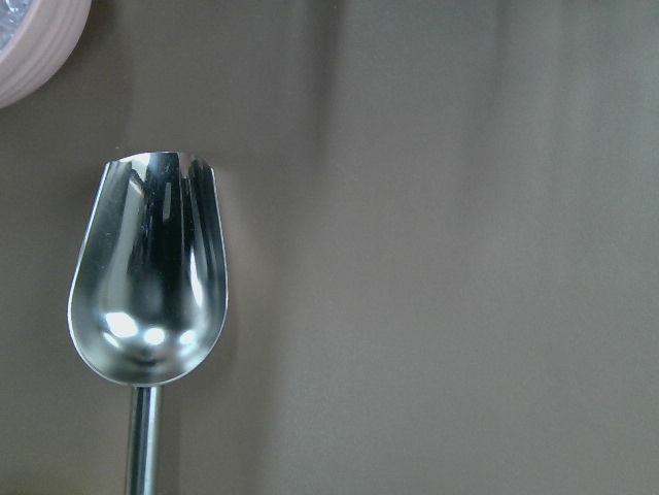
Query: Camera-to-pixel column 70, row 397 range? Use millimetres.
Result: 325
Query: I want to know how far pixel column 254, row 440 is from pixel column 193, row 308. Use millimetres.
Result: 104
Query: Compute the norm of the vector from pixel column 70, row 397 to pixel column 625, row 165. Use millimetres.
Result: 398
